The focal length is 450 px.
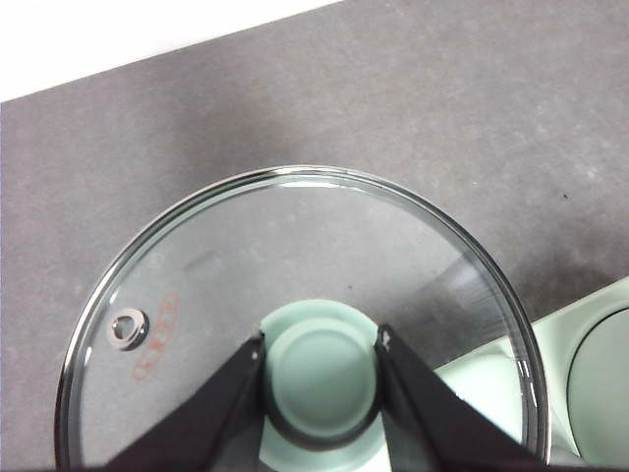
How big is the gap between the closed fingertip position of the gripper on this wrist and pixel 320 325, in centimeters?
1.7

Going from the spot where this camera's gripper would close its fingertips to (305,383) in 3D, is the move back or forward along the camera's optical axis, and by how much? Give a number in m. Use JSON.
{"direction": "back", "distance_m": 0.020}

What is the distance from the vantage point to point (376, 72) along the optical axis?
456mm

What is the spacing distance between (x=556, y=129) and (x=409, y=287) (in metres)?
0.23

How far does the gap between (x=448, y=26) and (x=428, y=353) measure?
348 mm

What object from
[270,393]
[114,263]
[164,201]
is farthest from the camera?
[164,201]

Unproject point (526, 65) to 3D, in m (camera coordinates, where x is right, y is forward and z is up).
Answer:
(0.213, 0.468, 0.179)

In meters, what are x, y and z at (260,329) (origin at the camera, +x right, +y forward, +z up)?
(-0.016, 0.119, -0.025)

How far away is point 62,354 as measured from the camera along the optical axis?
13.66 inches

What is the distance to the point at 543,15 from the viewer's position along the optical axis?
49.4cm

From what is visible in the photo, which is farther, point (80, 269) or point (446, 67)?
point (446, 67)

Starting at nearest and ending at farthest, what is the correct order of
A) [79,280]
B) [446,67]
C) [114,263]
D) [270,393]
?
1. [270,393]
2. [114,263]
3. [79,280]
4. [446,67]

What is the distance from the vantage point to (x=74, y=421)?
0.14 meters

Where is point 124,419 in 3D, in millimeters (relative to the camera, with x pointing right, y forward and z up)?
(-146, 332, -135)

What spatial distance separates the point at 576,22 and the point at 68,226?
558 mm

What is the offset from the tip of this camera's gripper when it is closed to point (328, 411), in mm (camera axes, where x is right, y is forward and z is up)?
(1, -23, -10)

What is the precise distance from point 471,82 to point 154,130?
316mm

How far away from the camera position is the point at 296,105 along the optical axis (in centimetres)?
43.7

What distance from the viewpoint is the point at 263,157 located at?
415mm

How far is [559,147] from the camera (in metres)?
0.44

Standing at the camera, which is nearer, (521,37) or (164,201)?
(164,201)

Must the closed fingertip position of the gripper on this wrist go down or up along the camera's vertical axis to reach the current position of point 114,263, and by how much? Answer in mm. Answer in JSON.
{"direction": "up", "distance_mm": 21}

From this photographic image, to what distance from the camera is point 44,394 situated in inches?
13.25

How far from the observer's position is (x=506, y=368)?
241 millimetres

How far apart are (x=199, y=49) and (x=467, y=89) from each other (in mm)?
274

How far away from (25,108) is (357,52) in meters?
0.32

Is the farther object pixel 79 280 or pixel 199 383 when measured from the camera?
pixel 79 280
